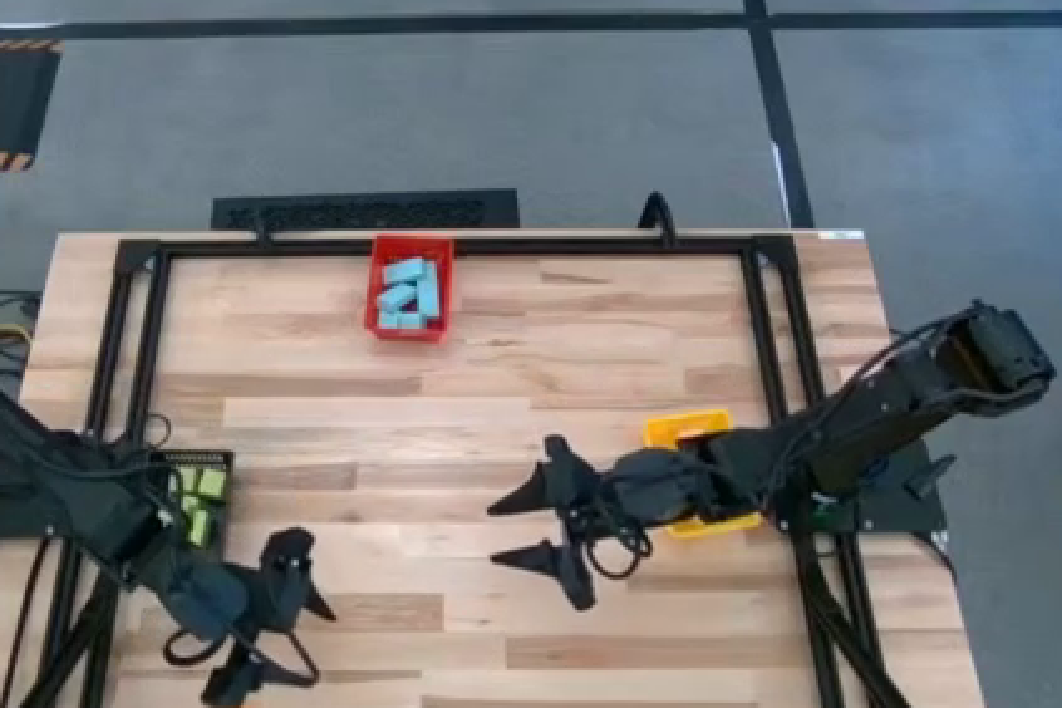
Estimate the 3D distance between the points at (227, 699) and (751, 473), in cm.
52.4
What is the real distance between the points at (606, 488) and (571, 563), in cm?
8.7
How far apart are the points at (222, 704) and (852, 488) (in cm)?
70.4
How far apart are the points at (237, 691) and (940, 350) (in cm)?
71.5
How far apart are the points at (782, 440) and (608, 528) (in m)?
0.18
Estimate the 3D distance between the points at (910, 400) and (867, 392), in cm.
3.4
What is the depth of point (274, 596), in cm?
73.4
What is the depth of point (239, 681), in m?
0.73
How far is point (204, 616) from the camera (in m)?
0.67
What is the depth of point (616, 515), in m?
0.78
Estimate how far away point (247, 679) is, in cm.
73.9
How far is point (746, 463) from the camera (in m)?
0.75
